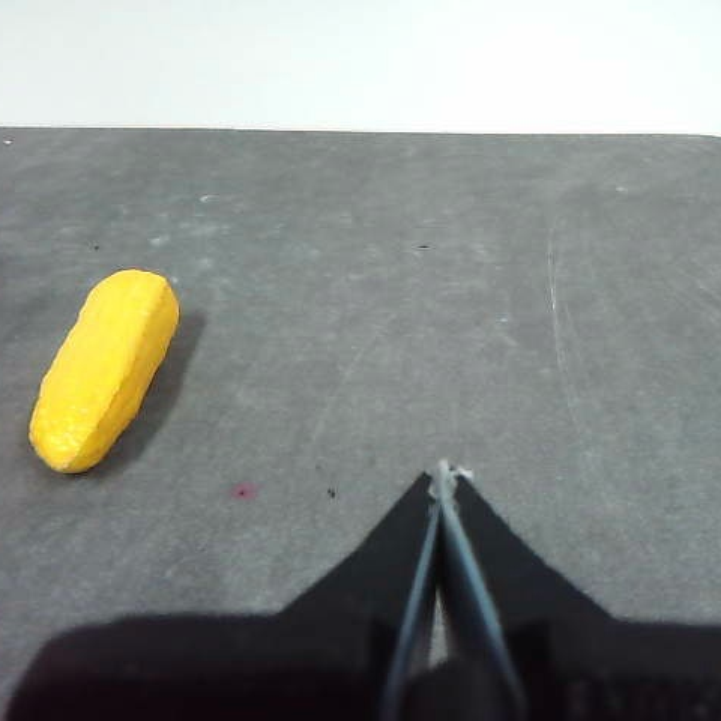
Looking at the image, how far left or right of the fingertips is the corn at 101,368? It comes to 15.2 cm to the left.
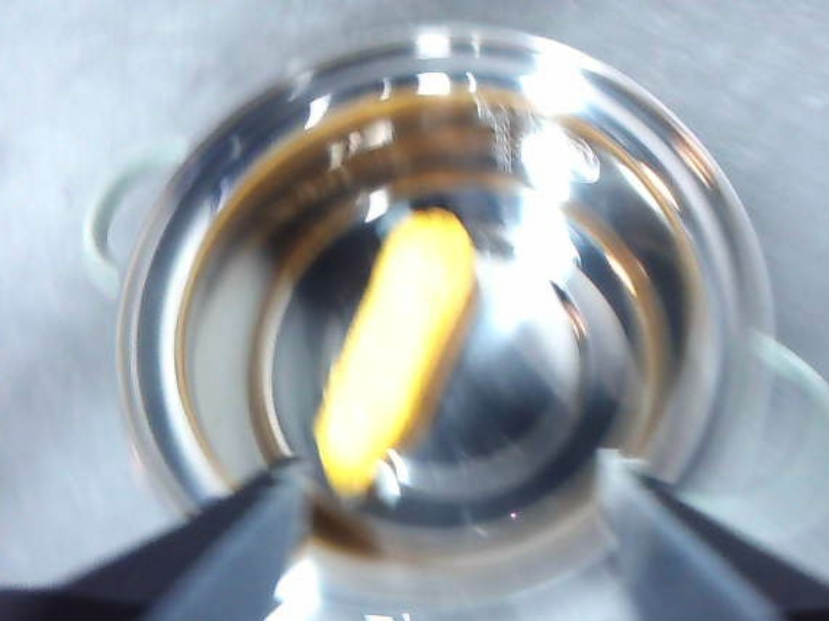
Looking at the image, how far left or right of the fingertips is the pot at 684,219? It comes to 8.7 cm to the right.
